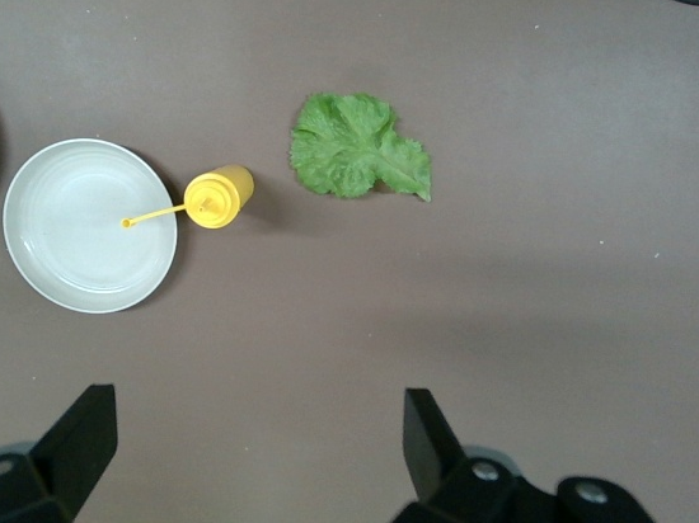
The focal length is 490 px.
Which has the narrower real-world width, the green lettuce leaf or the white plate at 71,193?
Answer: The green lettuce leaf
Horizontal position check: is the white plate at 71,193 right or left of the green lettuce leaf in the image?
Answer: Left
